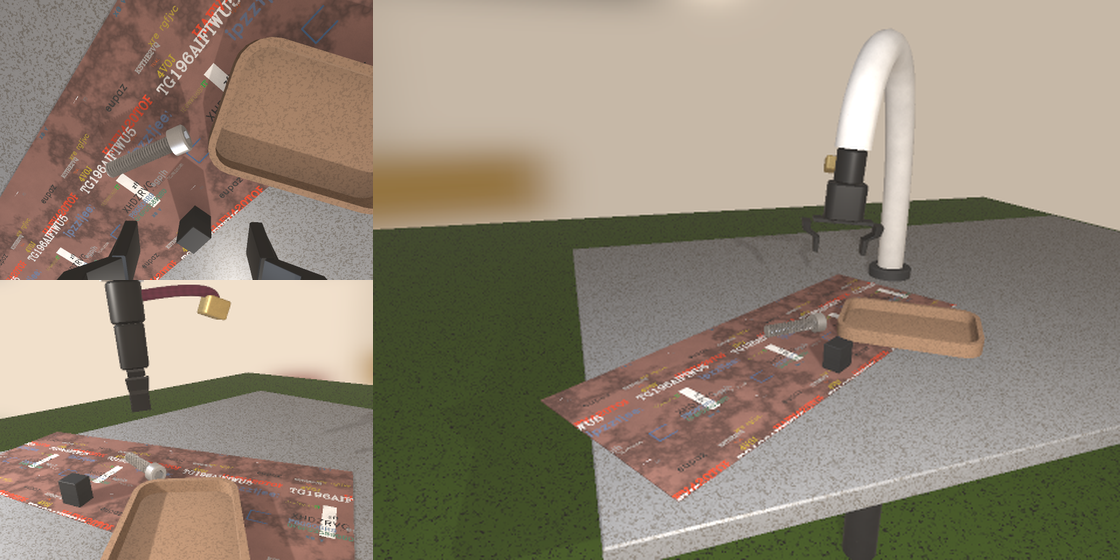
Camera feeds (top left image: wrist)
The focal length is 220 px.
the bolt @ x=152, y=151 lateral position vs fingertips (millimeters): left by 46
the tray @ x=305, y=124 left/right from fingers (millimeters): right by 121
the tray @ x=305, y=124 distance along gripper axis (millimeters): 131
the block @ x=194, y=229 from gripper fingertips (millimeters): 138
